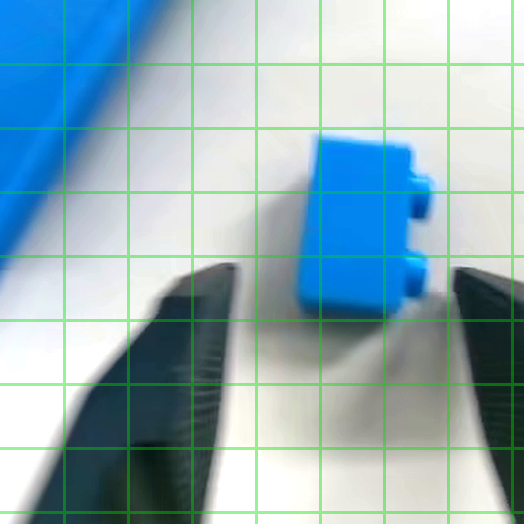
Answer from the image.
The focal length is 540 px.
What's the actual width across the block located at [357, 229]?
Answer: 1.9 centimeters, roughly.
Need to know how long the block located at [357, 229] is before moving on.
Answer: I'd say 3.3 centimeters.
